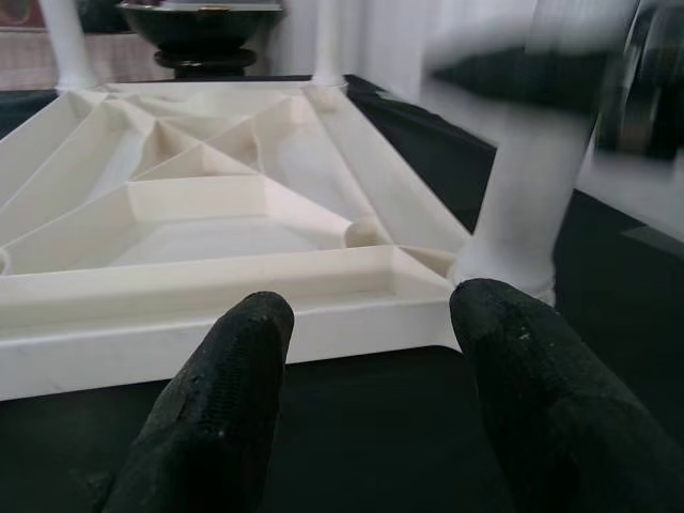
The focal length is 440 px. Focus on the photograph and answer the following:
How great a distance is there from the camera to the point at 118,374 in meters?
0.199

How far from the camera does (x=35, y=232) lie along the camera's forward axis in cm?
24.1

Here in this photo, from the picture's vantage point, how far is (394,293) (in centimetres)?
25.1

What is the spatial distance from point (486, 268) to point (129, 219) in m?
0.236

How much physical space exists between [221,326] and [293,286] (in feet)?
0.519

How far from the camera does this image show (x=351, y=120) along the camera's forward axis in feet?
1.569

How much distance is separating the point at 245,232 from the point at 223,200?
0.036m

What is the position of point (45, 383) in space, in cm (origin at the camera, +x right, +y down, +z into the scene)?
(-13.2, 5.7, 19.2)

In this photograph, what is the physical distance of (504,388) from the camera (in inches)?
2.91

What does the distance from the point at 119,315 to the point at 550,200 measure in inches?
8.58

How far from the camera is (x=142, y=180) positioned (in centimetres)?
31.6

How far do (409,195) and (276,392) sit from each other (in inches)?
10.02

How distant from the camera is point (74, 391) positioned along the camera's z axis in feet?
0.645

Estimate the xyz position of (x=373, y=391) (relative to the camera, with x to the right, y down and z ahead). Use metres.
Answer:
(0.015, 0.065, 0.207)

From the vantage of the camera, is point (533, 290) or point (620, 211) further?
point (620, 211)

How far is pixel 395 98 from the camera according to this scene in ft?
2.242

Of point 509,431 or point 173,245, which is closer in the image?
point 509,431

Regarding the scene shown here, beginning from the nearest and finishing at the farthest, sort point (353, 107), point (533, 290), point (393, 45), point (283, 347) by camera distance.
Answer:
1. point (283, 347)
2. point (533, 290)
3. point (353, 107)
4. point (393, 45)

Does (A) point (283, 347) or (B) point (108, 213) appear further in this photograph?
(B) point (108, 213)

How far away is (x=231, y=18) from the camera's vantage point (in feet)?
3.061

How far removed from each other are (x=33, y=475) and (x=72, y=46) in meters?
0.504

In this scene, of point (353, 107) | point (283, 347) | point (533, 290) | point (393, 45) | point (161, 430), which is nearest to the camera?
point (161, 430)

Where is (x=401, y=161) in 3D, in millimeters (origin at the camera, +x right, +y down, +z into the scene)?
(47, -75, 352)
